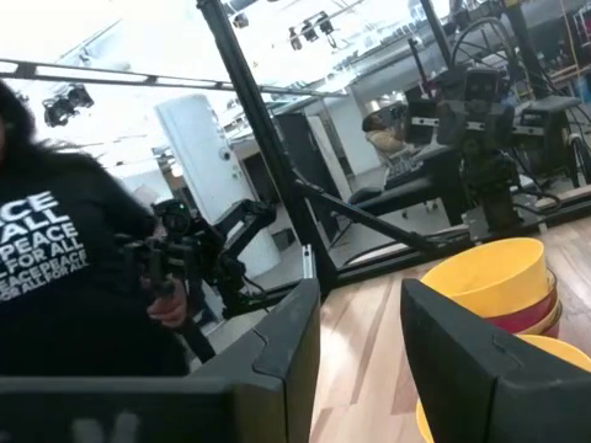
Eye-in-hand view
Determine whether the surface at column 285, row 87 or the surface at column 457, row 352 is closer to the camera.
Answer: I'd say the surface at column 457, row 352.
How far is the surface at column 457, row 352 located from the surface at column 566, row 111 (centimeters)?
Answer: Around 59 cm, point to point.
How far away from the viewer does the surface at column 307, row 36 sit (centimeters)?
Answer: Looks like 432 cm.
which of the surface at column 581, row 320 and the surface at column 566, row 111 does the camera see from farther away
Answer: The surface at column 566, row 111 is deeper.
distance from camera to the surface at column 559, row 230 (centimeters)?
Answer: The surface at column 559, row 230 sits about 63 cm away.
What's the range from the camera to the surface at column 547, row 241 (centimeters)?
Answer: Around 61 cm.
Work out how far the surface at column 307, row 36 is from the surface at column 581, row 320. In centimeters, please.
Answer: 445 cm or so.
